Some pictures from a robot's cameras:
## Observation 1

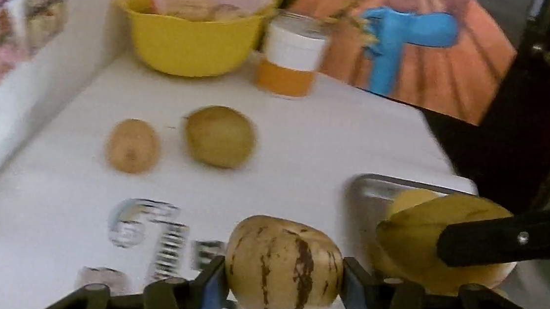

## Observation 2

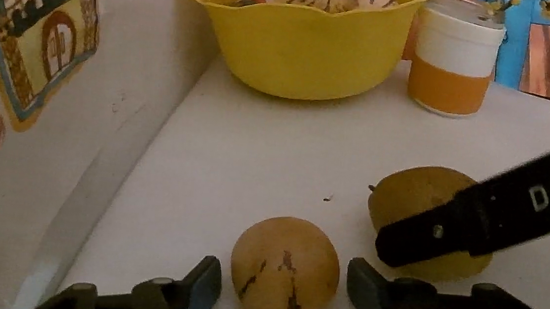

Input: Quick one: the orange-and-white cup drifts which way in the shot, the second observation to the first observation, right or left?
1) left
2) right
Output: 1)
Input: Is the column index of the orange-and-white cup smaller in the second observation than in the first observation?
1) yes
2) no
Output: 2)
